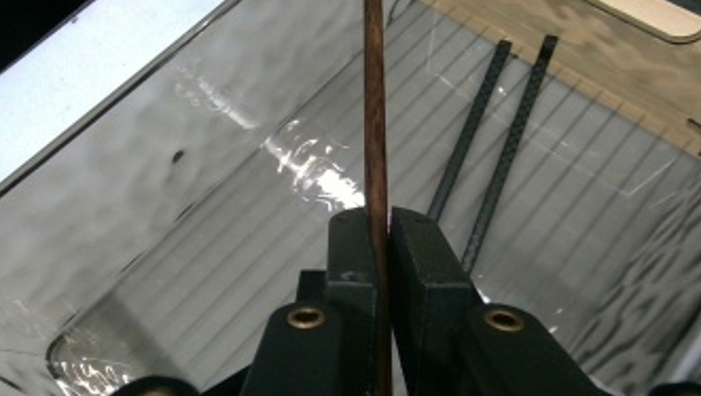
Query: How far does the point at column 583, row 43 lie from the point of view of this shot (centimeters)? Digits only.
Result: 21.1
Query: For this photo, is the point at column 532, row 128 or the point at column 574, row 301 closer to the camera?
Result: point at column 574, row 301
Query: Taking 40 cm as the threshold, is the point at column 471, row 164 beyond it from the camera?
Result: no
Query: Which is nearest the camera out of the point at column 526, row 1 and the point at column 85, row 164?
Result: point at column 85, row 164
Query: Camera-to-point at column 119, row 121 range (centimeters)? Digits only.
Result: 14.3
